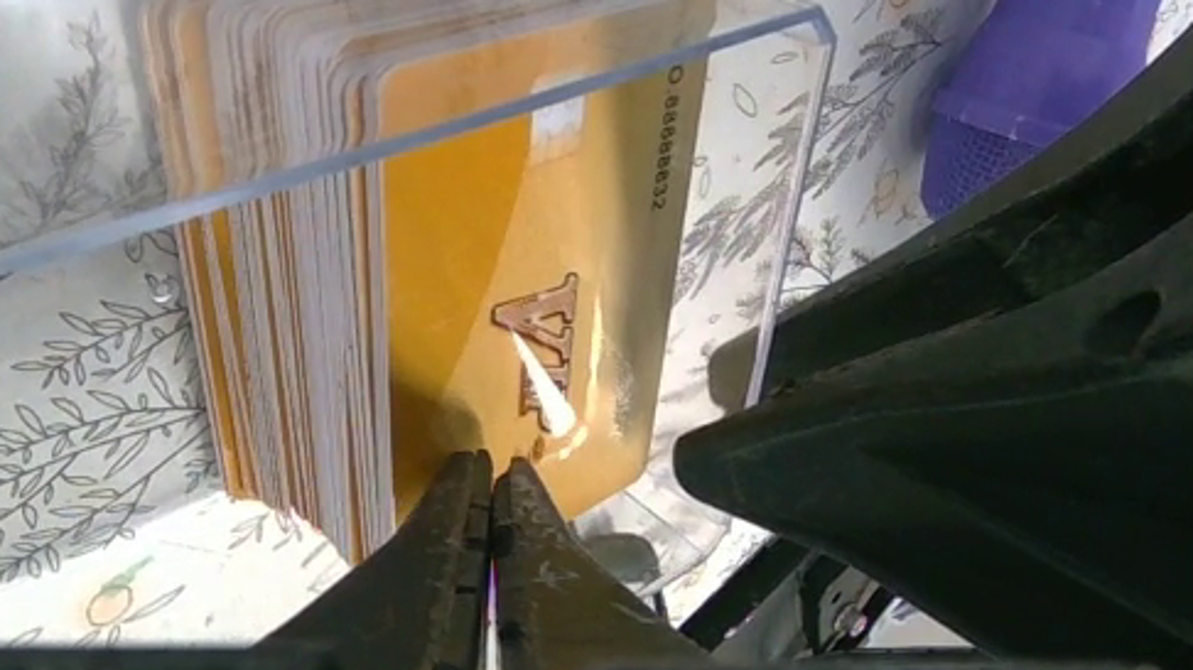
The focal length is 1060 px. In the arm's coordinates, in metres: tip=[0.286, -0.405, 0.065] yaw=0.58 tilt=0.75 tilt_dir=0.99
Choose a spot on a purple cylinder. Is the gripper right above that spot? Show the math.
Purple cylinder: pixel (1059, 47)
Spot straight below the gripper: (300, 322)
Error right in the picture ≈ 0.190 m
Error up in the picture ≈ 0.015 m
Picture right, in the arm's axes = (cos(yaw), sin(yaw)) = (cos(0.58), sin(0.58)) = (0.836, 0.548)
Picture up, in the arm's axes = (-sin(yaw), cos(yaw)) = (-0.548, 0.836)
Move = error right * picture right + error up * picture up = 0.190 * (0.836, 0.548) + 0.015 * (-0.548, 0.836) = (0.151, 0.117) m
Goal = tip + move = (0.286, -0.405) + (0.151, 0.117) = (0.437, -0.288) m
Length of the move = sqrt(0.151^2 + 0.117^2) = 0.191 m
Lined up (within 0.02 m)? 0.191 >= 0.02, so no
